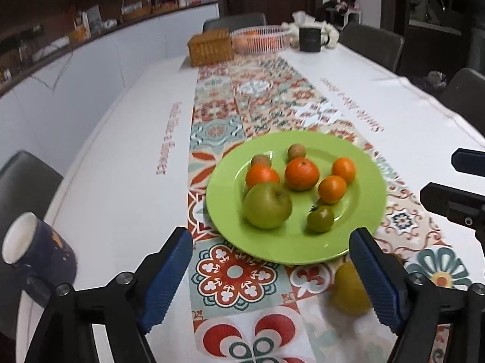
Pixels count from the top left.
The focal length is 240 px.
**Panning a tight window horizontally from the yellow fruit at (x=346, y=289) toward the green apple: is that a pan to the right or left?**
left

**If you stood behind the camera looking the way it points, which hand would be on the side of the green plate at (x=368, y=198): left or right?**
right

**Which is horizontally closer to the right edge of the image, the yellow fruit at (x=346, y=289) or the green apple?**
the yellow fruit

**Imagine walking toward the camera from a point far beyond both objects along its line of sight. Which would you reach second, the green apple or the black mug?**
the green apple

